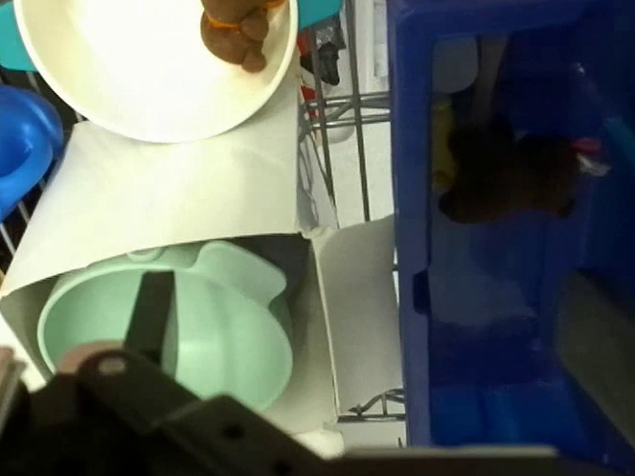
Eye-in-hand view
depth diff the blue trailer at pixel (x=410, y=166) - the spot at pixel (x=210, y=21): -78mm
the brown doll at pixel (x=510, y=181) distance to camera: 376mm
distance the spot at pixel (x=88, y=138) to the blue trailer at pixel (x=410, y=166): 199mm
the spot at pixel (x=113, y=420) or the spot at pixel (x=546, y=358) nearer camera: the spot at pixel (x=113, y=420)
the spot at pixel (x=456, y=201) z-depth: 381mm
